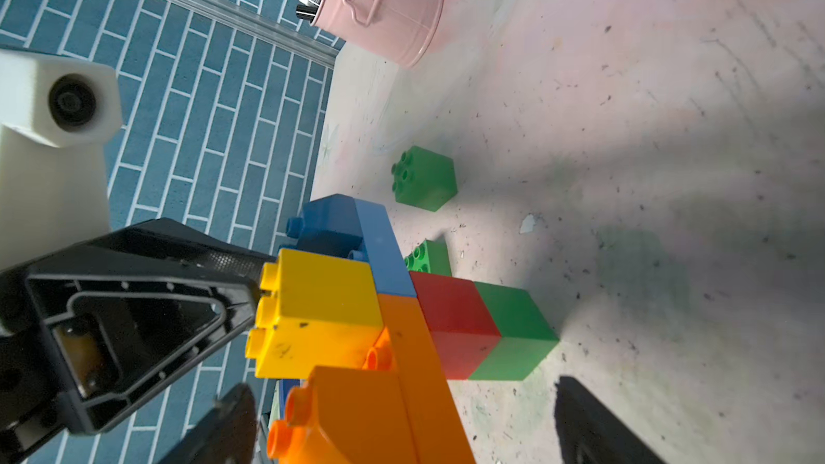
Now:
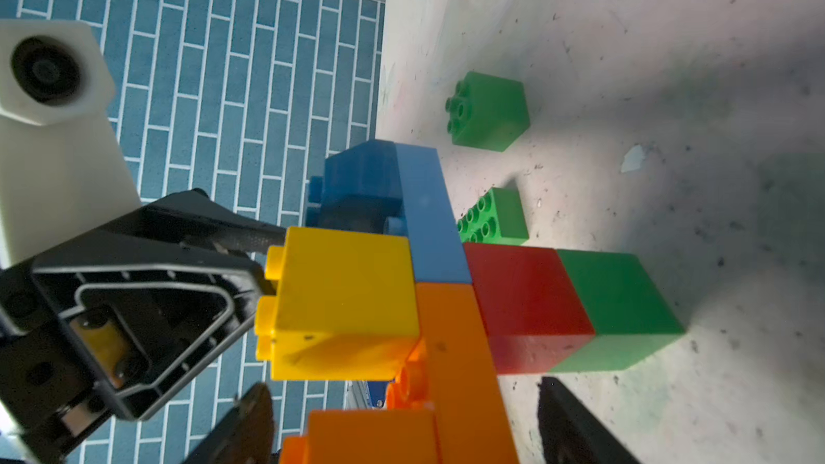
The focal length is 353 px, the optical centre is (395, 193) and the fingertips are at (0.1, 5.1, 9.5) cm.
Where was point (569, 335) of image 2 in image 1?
[484, 335]
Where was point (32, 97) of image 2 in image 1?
[56, 122]
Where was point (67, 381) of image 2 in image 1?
[32, 390]
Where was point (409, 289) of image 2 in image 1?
[374, 296]
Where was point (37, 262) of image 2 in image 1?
[33, 269]
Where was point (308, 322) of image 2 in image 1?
[304, 312]
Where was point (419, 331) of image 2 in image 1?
[383, 323]
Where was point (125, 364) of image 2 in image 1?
[96, 374]
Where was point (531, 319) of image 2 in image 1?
[458, 322]
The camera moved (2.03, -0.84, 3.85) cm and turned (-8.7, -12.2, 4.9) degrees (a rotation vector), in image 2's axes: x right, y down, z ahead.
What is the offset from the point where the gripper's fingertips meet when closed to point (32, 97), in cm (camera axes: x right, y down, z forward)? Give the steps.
Match in image 1: (56, 122)
Lens distortion: small
With the camera's turn undone = (56, 122) rotated by (8.7, 12.2, -4.9) degrees = (163, 103)
Shift in x = 163 − 32 = 131 px
Pixels from centre = 163 − 395 = -232 px
Depth = (focal length × move right − pixels from centre × move ahead) ÷ shift = (353 × 2.03 − (-232) × 3.85) ÷ 131 = (716.59 − (-893.2)) ÷ 131 = 1609.79 ÷ 131 = 12.3 cm
Right of the camera ≈ -12.8 cm
Down from the camera ≈ -3.1 cm
From the fingertips = (right, down, depth) − fingertips = (-12.8, -3.1, 12.3) − (0.1, 5.1, 9.5) = (-12.9, -8.2, 2.8) cm
Between the fingers? no
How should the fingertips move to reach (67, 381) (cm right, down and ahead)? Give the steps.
Match in image 1: (32, 390)
Lens distortion: small
With the camera's turn undone = (32, 390) rotated by (8.7, 12.2, -4.9) degrees = (188, 321)
Shift in x = 188 − 67 = 121 px
Pixels from centre = 188 − 395 = -207 px
Depth = (focal length × move right − pixels from centre × move ahead) ÷ shift = (353 × 2.03 − (-207) × 3.85) ÷ 121 = (716.59 − (-796.95)) ÷ 121 = 1513.54 ÷ 121 = 12.5 cm
Right of the camera ≈ -11.7 cm
Down from the camera ≈ 6.2 cm
From the fingertips = (right, down, depth) − fingertips = (-11.7, 6.2, 12.5) − (0.1, 5.1, 9.5) = (-11.8, 1.1, 3.0) cm
Between the fingers? no
